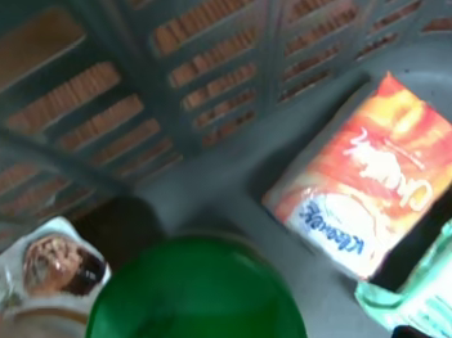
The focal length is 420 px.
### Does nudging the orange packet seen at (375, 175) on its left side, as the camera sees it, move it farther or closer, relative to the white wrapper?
farther

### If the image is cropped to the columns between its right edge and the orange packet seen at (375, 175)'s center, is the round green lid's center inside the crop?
no

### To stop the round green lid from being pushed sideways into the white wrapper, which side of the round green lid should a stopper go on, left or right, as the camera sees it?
left

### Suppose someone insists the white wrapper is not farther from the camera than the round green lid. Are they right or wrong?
wrong

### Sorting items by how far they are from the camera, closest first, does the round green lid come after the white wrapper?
no

